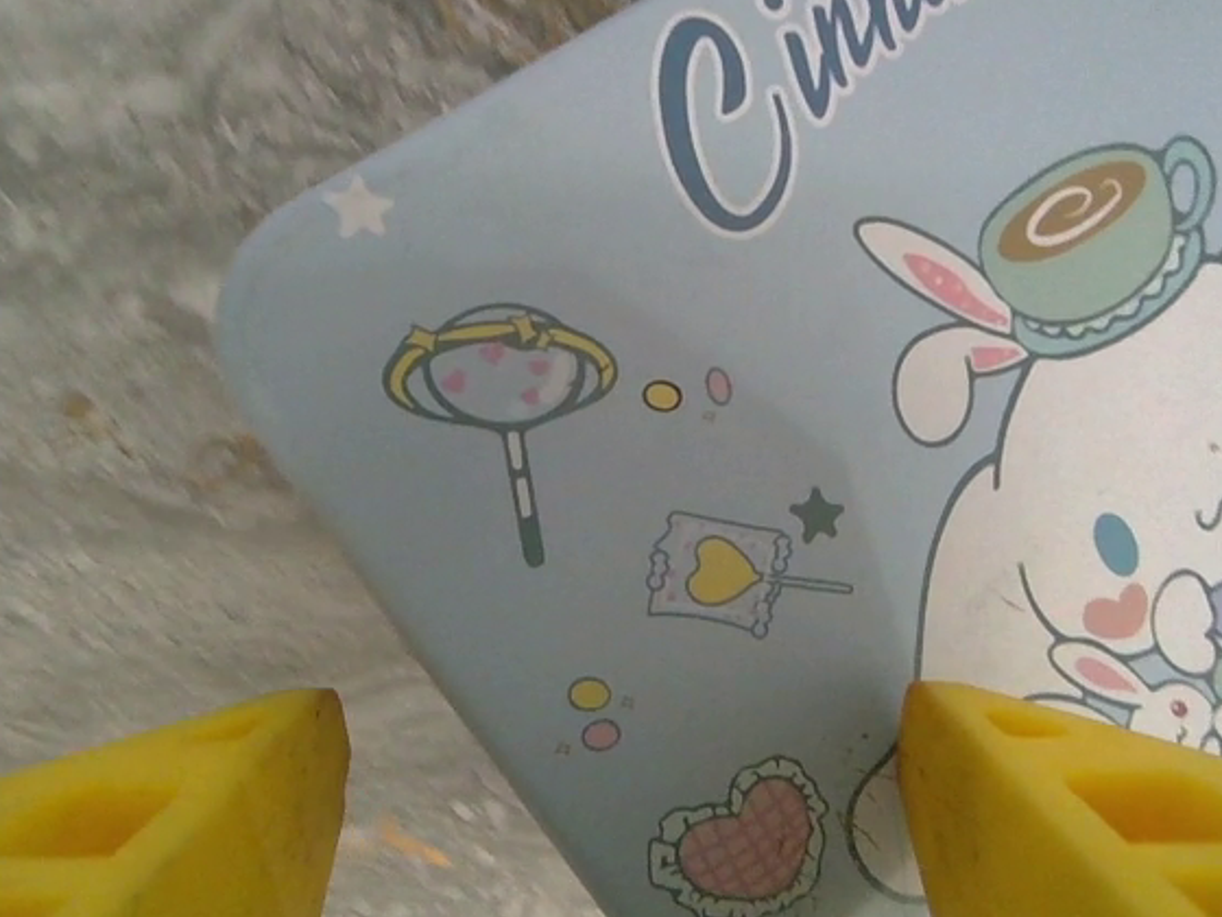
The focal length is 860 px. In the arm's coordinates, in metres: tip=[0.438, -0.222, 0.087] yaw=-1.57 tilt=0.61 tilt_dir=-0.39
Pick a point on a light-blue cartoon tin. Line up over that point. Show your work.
Light-blue cartoon tin: at (815, 411)
Going straight down, the gripper lands at: (616, 732)
Gap right in the image ≈ 0.023 m
Gap up in the image ≈ 0.035 m
Image right, in the arm's axes = (cos(yaw), sin(yaw)) = (cos(-1.57), sin(-1.57)) = (0.001, -1.000)
Image up, in the arm's axes = (-sin(yaw), cos(yaw)) = (1.000, 0.001)
Move = gap right × image right + gap up × image up = 0.023 × (0.001, -1.000) + 0.035 × (1.000, 0.001) = (0.035, -0.023) m
Target = tip + move = (0.438, -0.222) + (0.035, -0.023) = (0.473, -0.245) m
Length of the move = √(0.035² + (-0.023)²) = 0.042 m
Lined up already (within 0.02 m)? 0.042 ≥ 0.02, so no
